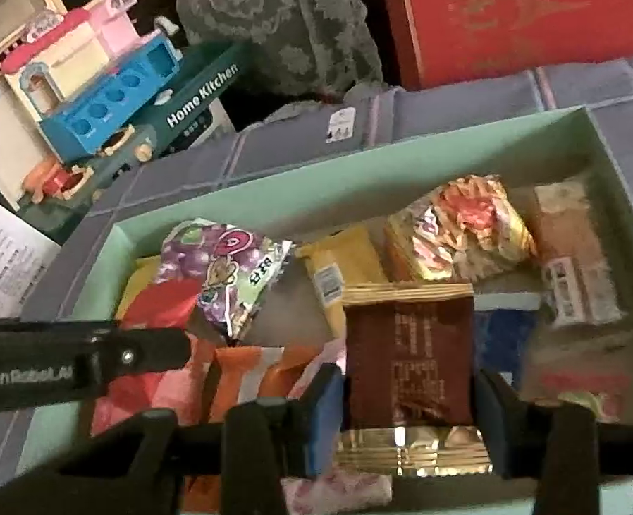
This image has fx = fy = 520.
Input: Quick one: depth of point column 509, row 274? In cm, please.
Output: 29 centimeters
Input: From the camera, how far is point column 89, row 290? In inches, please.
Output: 15 inches
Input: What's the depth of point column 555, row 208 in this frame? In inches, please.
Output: 11 inches
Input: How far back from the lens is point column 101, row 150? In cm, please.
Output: 85 centimeters
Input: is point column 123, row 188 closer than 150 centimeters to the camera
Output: Yes
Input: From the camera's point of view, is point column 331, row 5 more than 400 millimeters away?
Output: Yes
